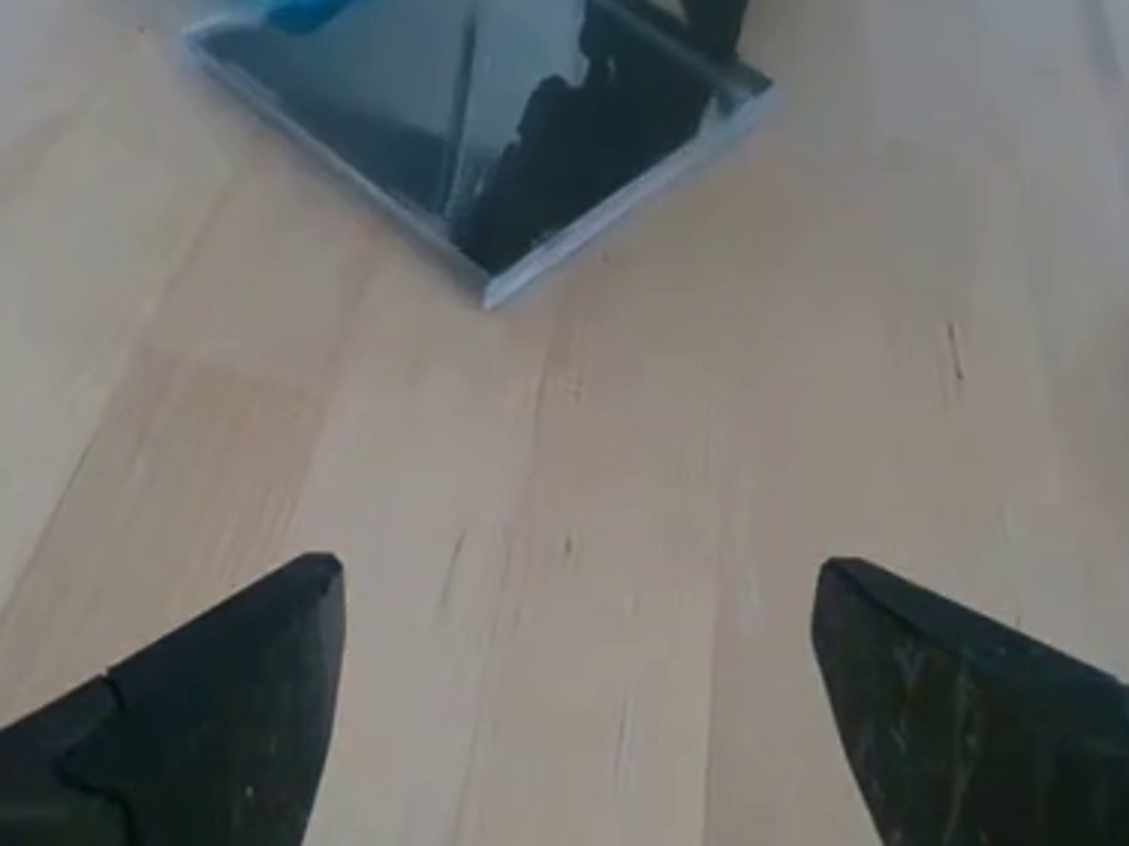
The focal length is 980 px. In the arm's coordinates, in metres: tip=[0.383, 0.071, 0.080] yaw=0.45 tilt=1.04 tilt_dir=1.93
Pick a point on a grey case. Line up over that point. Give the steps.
Grey case: pixel (489, 94)
Where the gripper would land: (474, 841)
Gap right in the image: about -0.002 m
Gap up in the image: about 0.214 m
Image right, in the arm's axes = (cos(yaw), sin(yaw)) = (cos(0.45), sin(0.45)) = (0.900, 0.435)
Image up, in the arm's axes = (-sin(yaw), cos(yaw)) = (-0.435, 0.900)
Move = gap right * image right + gap up * image up = -0.002 * (0.900, 0.435) + 0.214 * (-0.435, 0.900) = (-0.095, 0.192) m
Goal = tip + move = (0.383, 0.071) + (-0.095, 0.192) = (0.288, 0.263) m
Length of the move = sqrt((-0.095)^2 + 0.192^2) = 0.214 m
Lined up before the move (within 0.02 m)? 0.214 >= 0.02, so no
